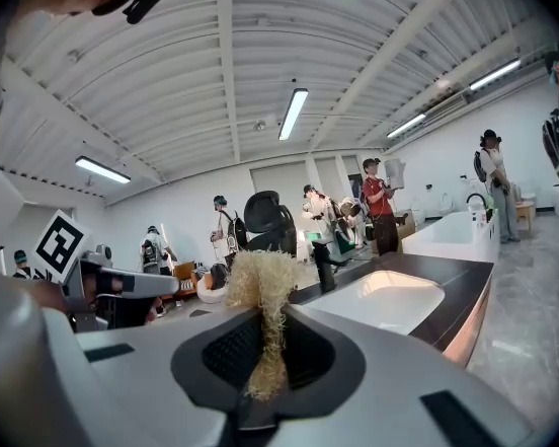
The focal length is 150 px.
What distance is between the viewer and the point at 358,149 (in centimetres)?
423.6

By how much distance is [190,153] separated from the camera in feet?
9.064

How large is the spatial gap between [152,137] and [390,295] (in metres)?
3.273

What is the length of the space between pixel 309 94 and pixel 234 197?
8.505 ft

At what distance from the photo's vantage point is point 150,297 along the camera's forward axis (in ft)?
0.424

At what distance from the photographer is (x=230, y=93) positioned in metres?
1.551

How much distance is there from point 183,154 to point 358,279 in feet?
11.603

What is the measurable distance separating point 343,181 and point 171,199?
4599 mm

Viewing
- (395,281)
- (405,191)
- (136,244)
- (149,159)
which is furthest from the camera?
(405,191)

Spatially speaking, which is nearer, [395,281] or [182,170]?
[395,281]

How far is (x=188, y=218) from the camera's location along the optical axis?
330.1 cm

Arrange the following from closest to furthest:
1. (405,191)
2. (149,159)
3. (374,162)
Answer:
(374,162), (149,159), (405,191)

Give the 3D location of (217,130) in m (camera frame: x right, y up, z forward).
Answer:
(-1.093, 1.661, 2.377)

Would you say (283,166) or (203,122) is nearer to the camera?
(203,122)

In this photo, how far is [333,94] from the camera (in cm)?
207.6

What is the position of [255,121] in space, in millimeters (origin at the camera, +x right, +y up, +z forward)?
(-355, 1562, 2084)

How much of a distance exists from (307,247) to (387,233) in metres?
1.700

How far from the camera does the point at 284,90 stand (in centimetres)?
185.2

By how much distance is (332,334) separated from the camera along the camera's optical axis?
0.059m

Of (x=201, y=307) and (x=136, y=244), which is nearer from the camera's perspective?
(x=201, y=307)

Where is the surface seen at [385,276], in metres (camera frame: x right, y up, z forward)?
(0.403, -0.197, 0.498)

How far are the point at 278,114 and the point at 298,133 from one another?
92.9 cm

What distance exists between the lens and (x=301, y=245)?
332.0cm
